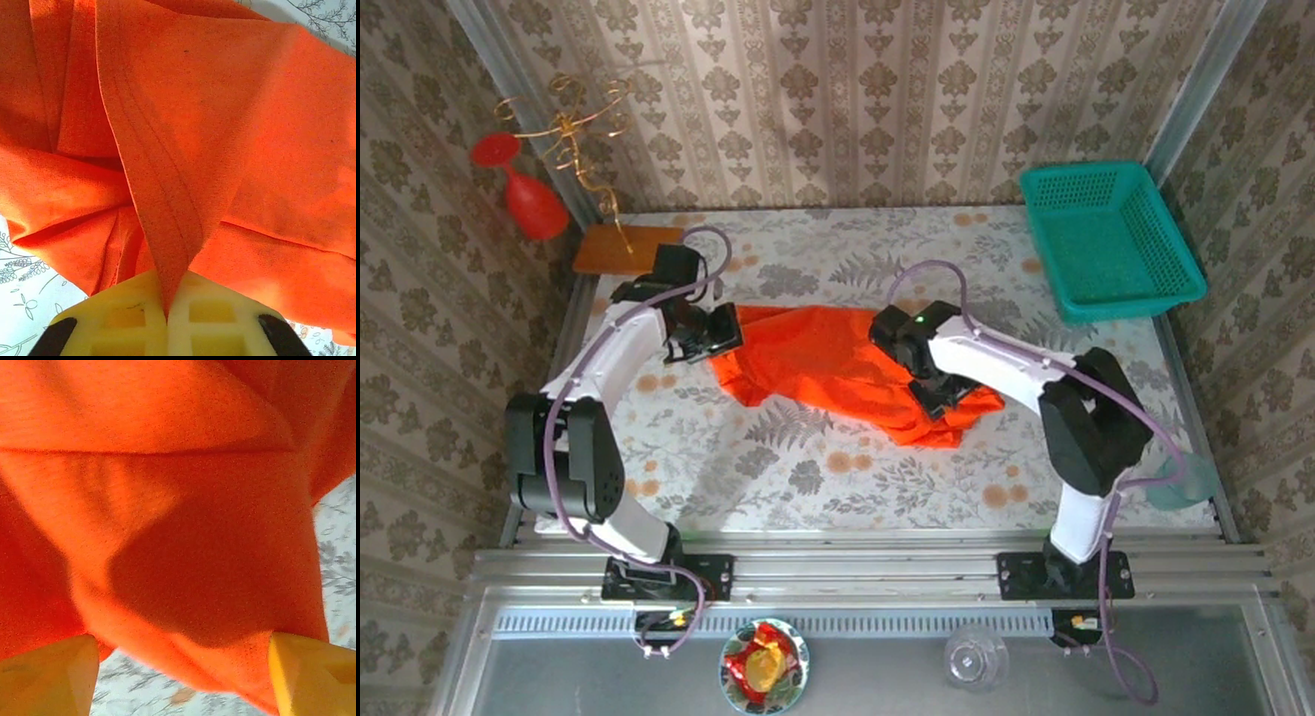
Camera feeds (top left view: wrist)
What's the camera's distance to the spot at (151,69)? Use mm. The camera is 183 millimetres from the spot at (151,69).
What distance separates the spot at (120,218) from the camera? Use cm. Approximately 17.7 centimetres.
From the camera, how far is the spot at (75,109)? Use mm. 169 millimetres or so.
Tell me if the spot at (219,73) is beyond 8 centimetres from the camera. yes
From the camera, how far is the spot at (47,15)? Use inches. Looks like 6.2 inches.
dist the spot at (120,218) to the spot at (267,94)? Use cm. Around 13.6 centimetres.
